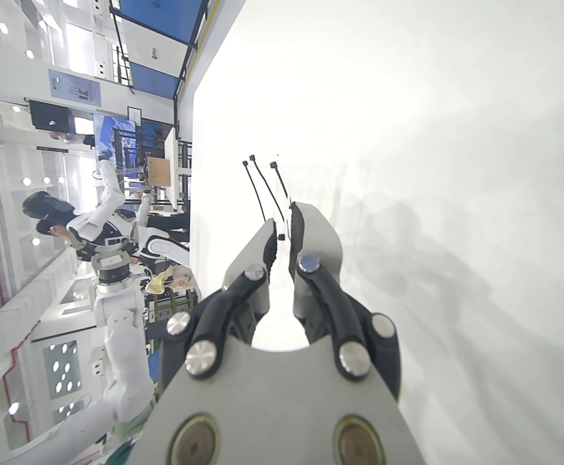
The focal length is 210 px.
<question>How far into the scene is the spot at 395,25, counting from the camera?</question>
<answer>11.0 centimetres</answer>
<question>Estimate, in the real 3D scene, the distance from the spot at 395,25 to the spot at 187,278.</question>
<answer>288.8 centimetres</answer>
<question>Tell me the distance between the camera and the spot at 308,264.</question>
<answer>8.4 centimetres</answer>
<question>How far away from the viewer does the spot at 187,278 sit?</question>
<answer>255.2 centimetres</answer>
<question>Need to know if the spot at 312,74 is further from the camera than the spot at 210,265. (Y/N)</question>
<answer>N</answer>
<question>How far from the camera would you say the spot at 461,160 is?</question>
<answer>9.2 centimetres</answer>
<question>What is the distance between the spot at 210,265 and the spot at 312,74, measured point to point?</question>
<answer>43.1 centimetres</answer>
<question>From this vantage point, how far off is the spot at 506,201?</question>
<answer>8.1 centimetres</answer>
